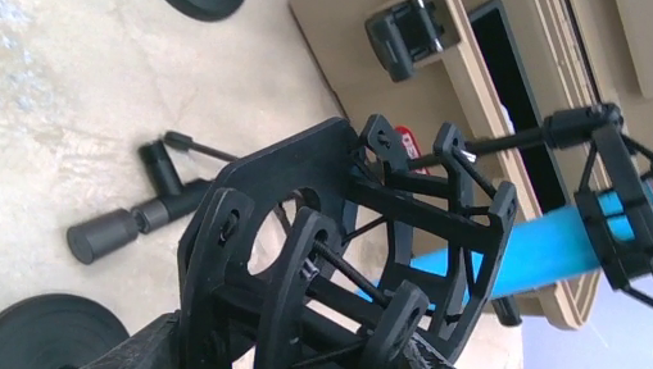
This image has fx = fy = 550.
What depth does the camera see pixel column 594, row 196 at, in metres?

It's 0.252 metres away.

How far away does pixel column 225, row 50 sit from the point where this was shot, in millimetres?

That's 510 millimetres.

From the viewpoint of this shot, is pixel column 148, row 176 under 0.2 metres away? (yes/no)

no

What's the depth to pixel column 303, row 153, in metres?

It's 0.153 metres away.

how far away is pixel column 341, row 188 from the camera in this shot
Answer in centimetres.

It's roughly 16.8 centimetres from the lens.

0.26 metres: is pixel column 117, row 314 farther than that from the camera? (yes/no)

yes

